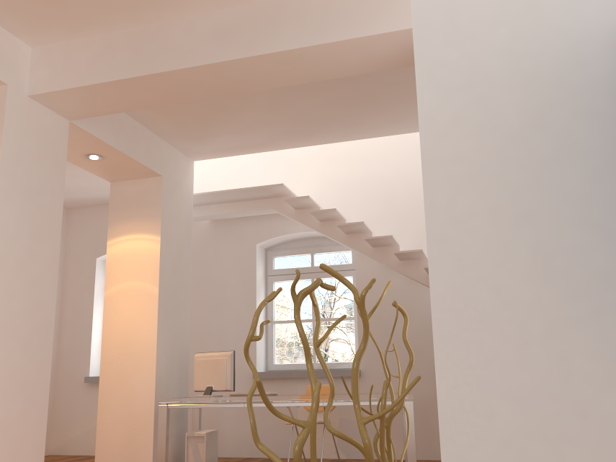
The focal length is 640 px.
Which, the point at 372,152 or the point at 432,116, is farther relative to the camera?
the point at 372,152

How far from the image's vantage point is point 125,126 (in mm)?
6080

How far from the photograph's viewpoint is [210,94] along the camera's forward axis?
4843 millimetres

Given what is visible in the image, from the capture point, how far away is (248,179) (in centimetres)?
854

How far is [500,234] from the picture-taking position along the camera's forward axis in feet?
3.79

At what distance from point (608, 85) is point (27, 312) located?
14.4ft

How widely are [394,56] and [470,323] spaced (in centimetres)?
348

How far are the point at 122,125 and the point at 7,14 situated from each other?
1.71m

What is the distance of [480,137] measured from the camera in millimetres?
1206

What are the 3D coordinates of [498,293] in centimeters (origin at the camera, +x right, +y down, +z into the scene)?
(34, 11, 113)

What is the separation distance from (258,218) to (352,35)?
452 cm

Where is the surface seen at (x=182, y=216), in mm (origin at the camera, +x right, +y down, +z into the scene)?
(-1382, -159, 7040)

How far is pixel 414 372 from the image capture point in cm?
737

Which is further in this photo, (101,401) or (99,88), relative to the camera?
(101,401)

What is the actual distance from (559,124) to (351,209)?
6.86m

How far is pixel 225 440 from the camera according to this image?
309 inches

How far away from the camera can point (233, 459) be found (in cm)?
757

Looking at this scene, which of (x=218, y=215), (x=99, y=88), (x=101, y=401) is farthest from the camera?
(x=218, y=215)

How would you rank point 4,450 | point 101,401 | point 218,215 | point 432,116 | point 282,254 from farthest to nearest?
1. point 282,254
2. point 218,215
3. point 101,401
4. point 4,450
5. point 432,116

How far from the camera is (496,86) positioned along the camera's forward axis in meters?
1.22

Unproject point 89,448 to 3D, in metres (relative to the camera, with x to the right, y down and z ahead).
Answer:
(-2.85, 2.85, 8.37)

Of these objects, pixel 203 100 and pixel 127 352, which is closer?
pixel 203 100

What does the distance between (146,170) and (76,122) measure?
4.00ft
